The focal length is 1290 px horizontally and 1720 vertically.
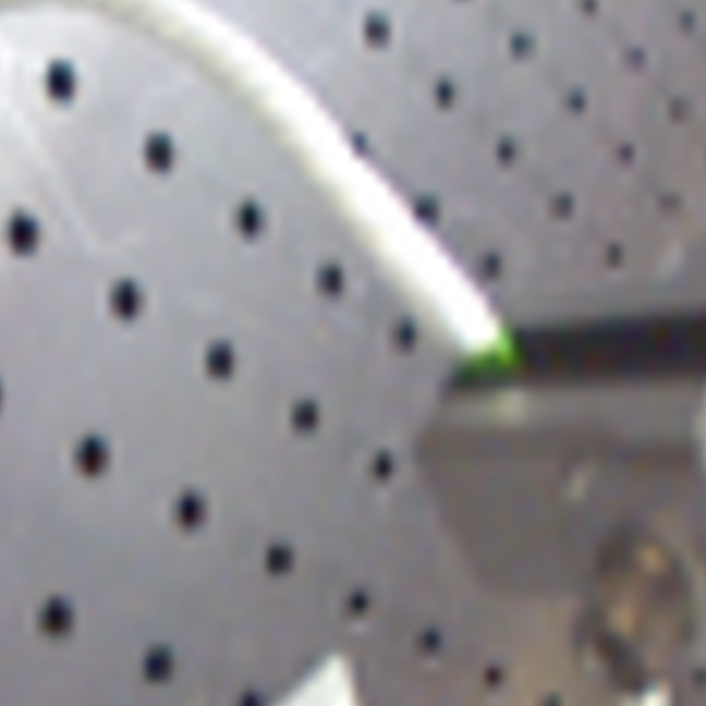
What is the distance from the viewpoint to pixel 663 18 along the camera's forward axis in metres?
0.39

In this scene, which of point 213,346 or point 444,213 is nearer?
point 213,346

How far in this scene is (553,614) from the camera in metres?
0.34

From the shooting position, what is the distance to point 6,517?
229mm

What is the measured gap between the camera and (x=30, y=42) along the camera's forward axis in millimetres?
237

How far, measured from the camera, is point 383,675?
0.29 m

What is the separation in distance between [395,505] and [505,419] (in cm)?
17.1

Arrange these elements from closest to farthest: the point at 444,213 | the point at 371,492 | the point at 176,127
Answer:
the point at 176,127 → the point at 371,492 → the point at 444,213

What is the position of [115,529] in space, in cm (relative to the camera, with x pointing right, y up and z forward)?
(-4.6, -2.6, 24.5)

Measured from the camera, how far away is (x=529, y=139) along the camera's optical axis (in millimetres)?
339

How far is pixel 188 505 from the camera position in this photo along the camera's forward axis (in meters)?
0.27

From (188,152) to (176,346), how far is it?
0.03 metres

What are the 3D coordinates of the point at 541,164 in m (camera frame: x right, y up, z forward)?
(0.051, 0.038, 0.342)

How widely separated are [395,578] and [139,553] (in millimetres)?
71

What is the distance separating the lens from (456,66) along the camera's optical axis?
321 mm

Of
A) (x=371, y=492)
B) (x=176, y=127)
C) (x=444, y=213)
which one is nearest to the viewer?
(x=176, y=127)

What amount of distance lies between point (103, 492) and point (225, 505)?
0.03 meters

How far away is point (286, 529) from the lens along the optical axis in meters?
0.28

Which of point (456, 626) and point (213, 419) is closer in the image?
point (213, 419)

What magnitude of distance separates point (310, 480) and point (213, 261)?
0.142ft

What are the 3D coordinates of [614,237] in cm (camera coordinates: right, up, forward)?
(7.6, 2.5, 36.5)
